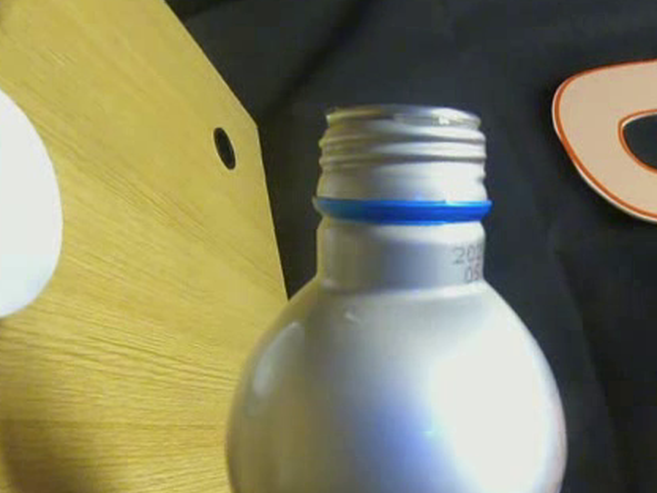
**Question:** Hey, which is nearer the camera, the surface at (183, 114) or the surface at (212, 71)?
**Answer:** the surface at (183, 114)

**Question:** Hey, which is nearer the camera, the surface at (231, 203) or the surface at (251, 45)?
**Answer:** the surface at (231, 203)

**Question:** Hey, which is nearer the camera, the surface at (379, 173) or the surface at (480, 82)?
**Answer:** the surface at (379, 173)

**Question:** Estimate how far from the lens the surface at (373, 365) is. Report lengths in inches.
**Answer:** 2.9 in

